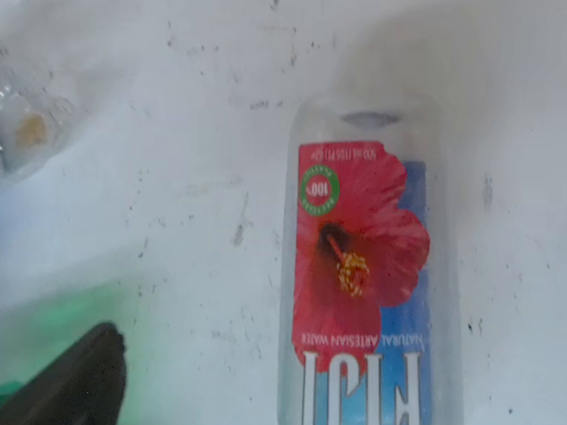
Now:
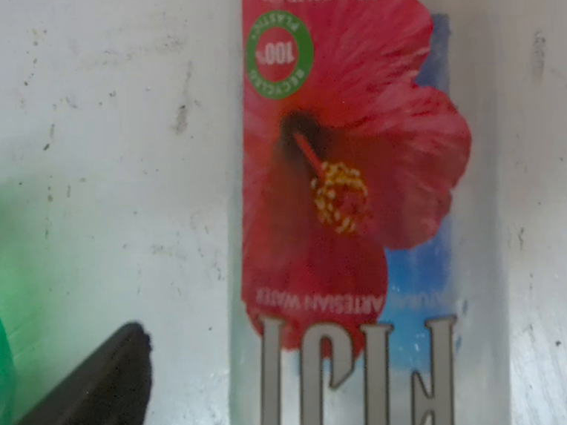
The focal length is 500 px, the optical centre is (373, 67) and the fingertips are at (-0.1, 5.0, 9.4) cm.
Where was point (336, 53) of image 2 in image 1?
[352, 189]
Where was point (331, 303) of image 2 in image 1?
[347, 340]
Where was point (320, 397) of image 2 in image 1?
[339, 402]
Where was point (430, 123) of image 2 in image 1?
[406, 230]
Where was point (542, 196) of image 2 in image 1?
[494, 294]
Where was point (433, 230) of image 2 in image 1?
[407, 295]
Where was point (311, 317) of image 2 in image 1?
[334, 349]
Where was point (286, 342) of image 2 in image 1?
[319, 367]
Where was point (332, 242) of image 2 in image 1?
[348, 304]
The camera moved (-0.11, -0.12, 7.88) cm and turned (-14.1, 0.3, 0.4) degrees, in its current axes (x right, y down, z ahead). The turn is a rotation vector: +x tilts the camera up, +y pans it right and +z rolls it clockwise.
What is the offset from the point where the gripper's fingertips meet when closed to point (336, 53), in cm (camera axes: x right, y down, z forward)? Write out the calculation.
In image 1: (352, 189)
Lens distortion: small
With the camera's turn undone = (352, 189) rotated by (14.1, -0.3, -0.4) degrees = (350, 64)
Shift in x = 350 - 336 = 14 px
Pixels from centre = 350 - 373 = -23 px
Depth = (focal length * move right - pixels from centre * move ahead) / shift = (500 * (-0.11) - (-23) * 7.88) / 14 = (-55 - (-181.24)) / 14 = 126.24 / 14 = 9.0 cm
Right of the camera = (x - centre x) * depth / focal length = (336 - 373) * 9.0 / 500 = -0.7 cm
Down from the camera = (y - centre y) * depth / focal length = (53 - 67) * 9.0 / 500 = -0.3 cm
From the fingertips = (right, down, depth) - fingertips = (-0.7, -0.3, 9.0) - (-0.1, 5.0, 9.4) = (-0.6, -5.3, -0.4) cm
Between the fingers? no
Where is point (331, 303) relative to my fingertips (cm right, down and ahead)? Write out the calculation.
In image 1: (347, 340)
Lens distortion: small, but non-square pixels can throw off triangulation
Estimated depth: about 9.4 cm
Right of the camera: about -0.8 cm
Down from the camera: about 4.2 cm
From the fingertips = (right, down, depth) - fingertips = (-0.8, 4.2, 9.4) - (-0.1, 5.0, 9.4) = (-0.7, -0.8, 0.0) cm
Between the fingers? yes
